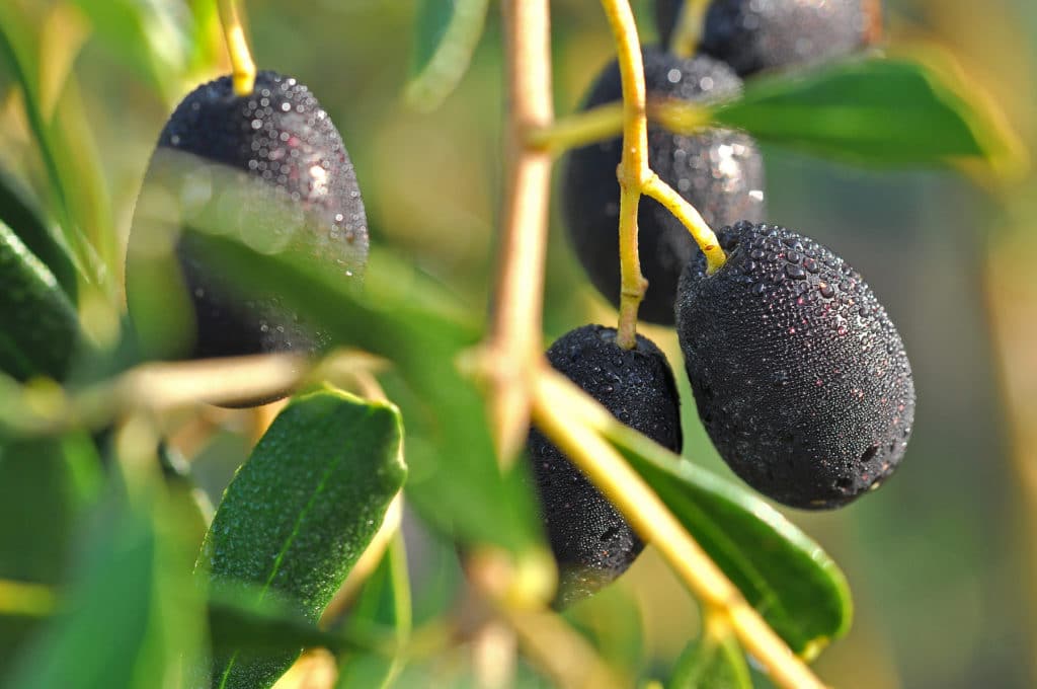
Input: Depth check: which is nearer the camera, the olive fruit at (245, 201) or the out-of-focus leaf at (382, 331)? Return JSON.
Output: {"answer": "out-of-focus leaf"}
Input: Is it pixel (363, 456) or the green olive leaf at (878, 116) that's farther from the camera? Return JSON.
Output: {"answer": "pixel (363, 456)"}
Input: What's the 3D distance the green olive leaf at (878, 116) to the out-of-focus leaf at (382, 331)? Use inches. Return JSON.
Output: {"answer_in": 1.4}
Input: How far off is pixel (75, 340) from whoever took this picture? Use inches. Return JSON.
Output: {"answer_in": 6.8}
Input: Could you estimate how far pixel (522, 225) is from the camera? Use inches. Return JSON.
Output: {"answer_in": 5.0}
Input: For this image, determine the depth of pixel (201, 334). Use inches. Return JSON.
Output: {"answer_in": 5.9}
